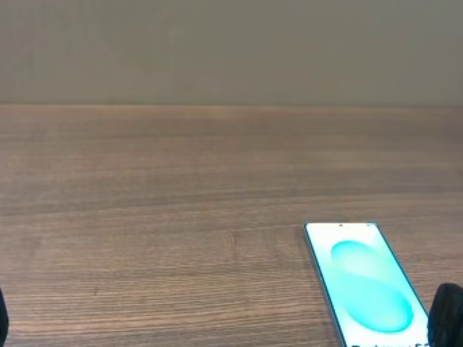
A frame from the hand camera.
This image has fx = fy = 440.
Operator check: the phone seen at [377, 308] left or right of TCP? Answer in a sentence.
To grasp the phone seen at [377, 308], the jaws have to slide right.
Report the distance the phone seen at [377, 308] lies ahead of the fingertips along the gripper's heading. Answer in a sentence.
The forward offset of the phone seen at [377, 308] from the gripper's fingertips along the tool axis is 16.3 centimetres.
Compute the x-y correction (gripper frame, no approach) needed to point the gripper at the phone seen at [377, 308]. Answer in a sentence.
To center the phone seen at [377, 308] on the tool axis, the gripper moves 11.2 centimetres right and 17.1 centimetres down.
